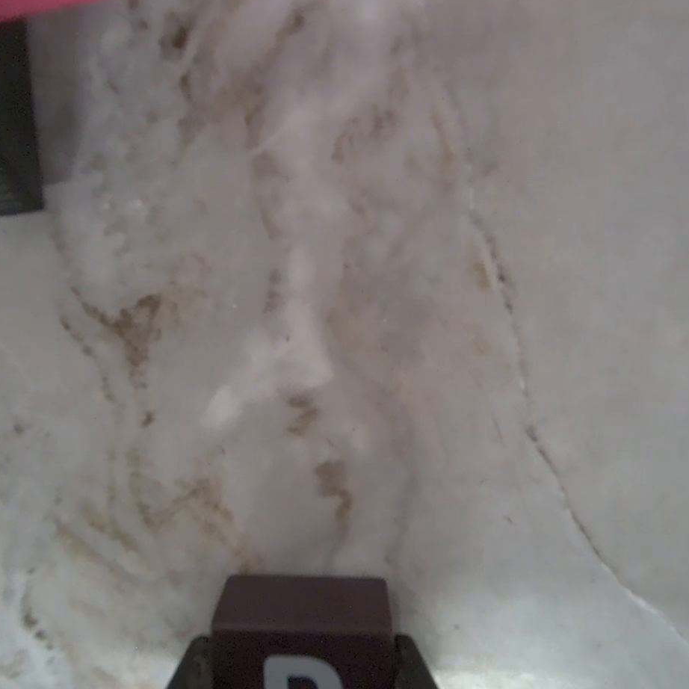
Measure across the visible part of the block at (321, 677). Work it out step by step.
Real size ≈ 2.9 cm
Opposite edges: (213, 675), (394, 680)
Size in pixels = sqrt((394 - 213)^2 + (680 - 675)^2) = 181 px
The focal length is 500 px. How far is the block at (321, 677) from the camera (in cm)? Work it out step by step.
Distance = focal length * real size / size in pixels = 500 * 2.9 / 181 = 8.0 cm
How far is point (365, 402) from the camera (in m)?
0.090
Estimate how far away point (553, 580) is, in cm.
9.3
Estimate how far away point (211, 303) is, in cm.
8.9
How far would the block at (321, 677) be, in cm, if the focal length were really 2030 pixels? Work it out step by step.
Distance = focal length * real size / size in pixels = 2030 * 2.9 / 181 = 32.5 cm
